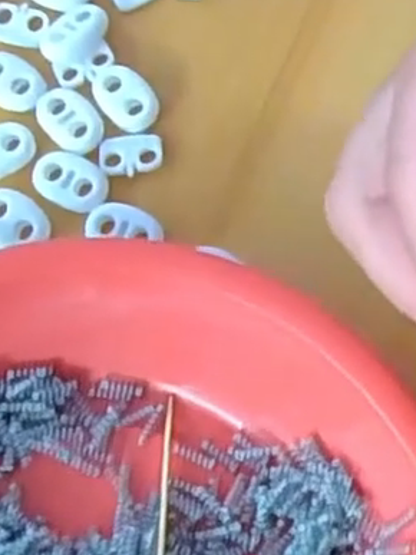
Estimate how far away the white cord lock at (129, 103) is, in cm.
26.4
